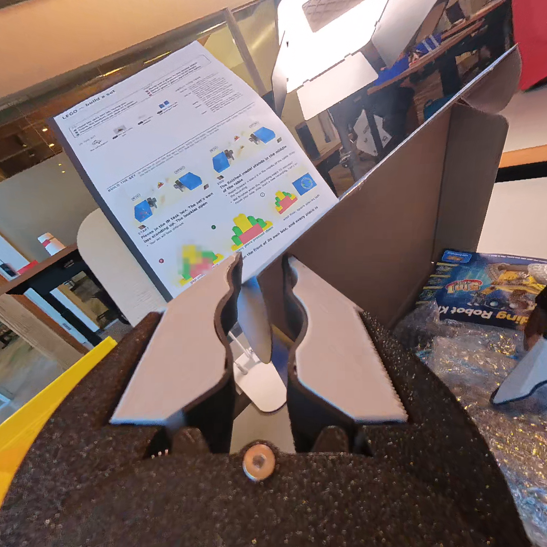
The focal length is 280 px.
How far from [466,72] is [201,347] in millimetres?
4845

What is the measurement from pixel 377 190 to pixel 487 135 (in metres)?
0.163

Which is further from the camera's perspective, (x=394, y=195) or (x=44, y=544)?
(x=394, y=195)

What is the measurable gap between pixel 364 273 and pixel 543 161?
54.1 centimetres

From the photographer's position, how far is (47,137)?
3.049 meters

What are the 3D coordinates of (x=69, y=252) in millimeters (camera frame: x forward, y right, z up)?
(1332, -993, 95)

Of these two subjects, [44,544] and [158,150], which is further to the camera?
[158,150]

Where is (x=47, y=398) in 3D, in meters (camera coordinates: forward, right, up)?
(0.384, -0.327, -0.181)

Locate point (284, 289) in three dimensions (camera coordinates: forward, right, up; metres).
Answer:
(0.123, 0.005, -0.008)

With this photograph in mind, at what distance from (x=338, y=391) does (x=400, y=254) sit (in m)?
0.303

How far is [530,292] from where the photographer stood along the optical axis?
29.7 cm

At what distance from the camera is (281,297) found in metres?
0.163

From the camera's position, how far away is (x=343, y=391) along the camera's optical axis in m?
0.069

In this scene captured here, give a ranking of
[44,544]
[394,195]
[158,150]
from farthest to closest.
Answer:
1. [158,150]
2. [394,195]
3. [44,544]

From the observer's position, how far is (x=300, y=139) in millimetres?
2008

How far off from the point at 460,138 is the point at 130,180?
422 mm

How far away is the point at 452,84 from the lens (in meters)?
3.377

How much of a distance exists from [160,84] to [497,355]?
1.974 ft

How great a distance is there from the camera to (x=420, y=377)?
0.073 m

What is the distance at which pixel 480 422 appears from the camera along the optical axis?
221 millimetres

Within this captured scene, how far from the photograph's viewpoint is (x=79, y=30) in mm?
2920

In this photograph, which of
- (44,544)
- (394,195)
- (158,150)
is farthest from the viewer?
(158,150)
